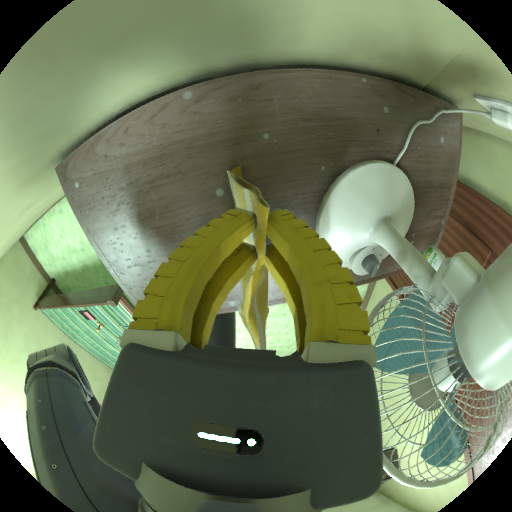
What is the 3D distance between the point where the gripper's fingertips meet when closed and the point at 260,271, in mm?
30

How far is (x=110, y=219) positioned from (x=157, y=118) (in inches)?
7.14

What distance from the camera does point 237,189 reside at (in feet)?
0.567

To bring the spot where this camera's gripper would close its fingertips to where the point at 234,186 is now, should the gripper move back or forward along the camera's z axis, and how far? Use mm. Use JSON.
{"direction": "forward", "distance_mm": 41}

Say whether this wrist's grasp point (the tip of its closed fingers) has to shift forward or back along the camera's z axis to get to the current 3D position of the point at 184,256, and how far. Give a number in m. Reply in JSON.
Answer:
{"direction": "back", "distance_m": 0.053}

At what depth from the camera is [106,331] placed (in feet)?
3.796

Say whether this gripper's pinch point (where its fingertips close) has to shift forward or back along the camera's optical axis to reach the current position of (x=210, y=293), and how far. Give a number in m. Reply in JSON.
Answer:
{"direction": "back", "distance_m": 0.032}

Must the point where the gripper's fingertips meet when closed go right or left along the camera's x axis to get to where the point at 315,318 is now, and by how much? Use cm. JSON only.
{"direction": "right", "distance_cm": 2.0}

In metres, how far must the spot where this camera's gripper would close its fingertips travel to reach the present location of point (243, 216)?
0.026

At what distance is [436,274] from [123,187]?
421 mm

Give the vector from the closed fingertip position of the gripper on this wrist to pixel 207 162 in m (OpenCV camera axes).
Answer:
(-0.065, -0.106, 0.074)

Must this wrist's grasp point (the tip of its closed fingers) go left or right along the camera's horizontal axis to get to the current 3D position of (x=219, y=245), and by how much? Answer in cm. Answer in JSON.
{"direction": "left", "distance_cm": 2.3}

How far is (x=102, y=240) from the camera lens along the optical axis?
27.0cm

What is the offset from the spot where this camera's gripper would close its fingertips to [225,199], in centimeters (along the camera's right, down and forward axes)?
(-4.5, -6.3, 10.8)

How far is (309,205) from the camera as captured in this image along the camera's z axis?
26.8cm

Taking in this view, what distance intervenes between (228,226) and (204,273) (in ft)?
0.118

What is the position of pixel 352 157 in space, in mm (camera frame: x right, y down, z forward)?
(139, -142, 223)

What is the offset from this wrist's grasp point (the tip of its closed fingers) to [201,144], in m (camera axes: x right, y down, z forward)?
(-0.071, -0.125, 0.058)

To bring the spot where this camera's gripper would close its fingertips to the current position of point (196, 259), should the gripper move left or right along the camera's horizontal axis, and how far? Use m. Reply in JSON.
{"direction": "left", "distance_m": 0.033}

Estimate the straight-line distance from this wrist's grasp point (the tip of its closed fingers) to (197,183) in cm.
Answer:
14.7
